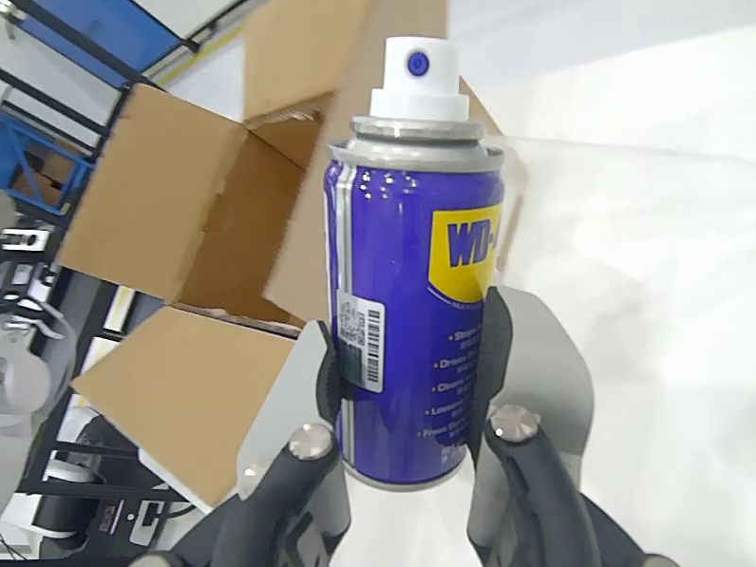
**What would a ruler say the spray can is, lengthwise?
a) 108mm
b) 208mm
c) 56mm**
a

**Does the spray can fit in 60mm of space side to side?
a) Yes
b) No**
a

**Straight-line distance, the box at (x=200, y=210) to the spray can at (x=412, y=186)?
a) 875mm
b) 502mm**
b

